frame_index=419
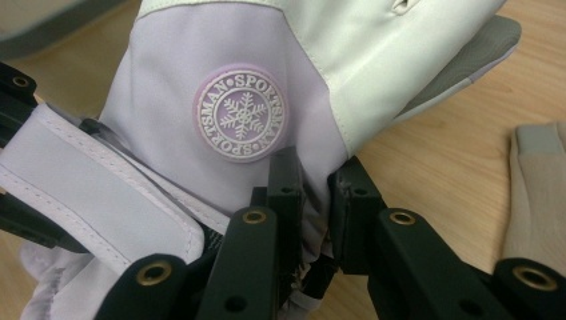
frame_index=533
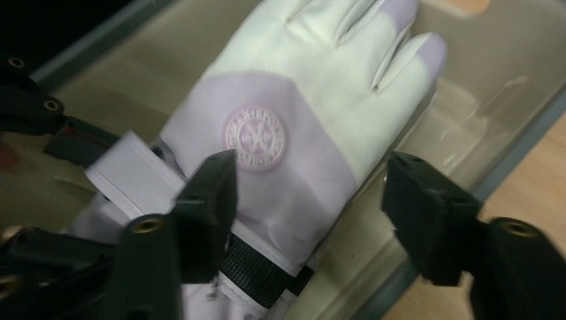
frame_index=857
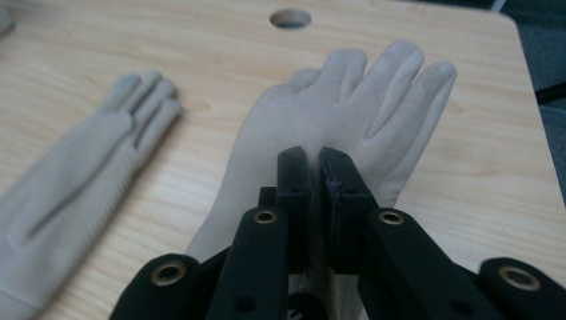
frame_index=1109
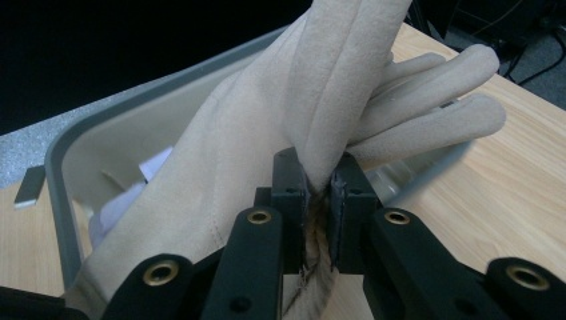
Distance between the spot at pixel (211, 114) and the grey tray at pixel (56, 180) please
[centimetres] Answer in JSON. {"result_cm": 14.3}
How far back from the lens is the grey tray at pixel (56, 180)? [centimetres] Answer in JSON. {"result_cm": 19.6}
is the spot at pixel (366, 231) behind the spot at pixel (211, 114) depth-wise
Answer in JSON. {"result": false}
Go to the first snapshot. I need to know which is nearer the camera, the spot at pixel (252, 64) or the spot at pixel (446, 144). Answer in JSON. {"result": "spot at pixel (252, 64)"}
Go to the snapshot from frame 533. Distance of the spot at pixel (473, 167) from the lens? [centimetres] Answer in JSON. {"result_cm": 17.1}
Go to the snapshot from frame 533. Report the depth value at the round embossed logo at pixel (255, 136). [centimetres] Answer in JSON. {"result_cm": 13.1}
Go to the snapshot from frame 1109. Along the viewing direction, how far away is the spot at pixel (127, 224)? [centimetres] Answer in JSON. {"result_cm": 11.3}
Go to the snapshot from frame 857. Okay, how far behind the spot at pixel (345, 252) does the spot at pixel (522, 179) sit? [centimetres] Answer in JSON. {"result_cm": 12.9}
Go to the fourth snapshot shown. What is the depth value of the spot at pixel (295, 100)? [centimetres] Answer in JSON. {"result_cm": 9.4}
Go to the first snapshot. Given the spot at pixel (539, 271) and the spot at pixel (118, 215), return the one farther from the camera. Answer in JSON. {"result": "spot at pixel (118, 215)"}
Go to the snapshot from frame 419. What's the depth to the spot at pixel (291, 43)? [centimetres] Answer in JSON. {"result_cm": 8.7}
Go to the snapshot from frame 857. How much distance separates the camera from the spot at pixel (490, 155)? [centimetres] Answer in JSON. {"result_cm": 22.1}
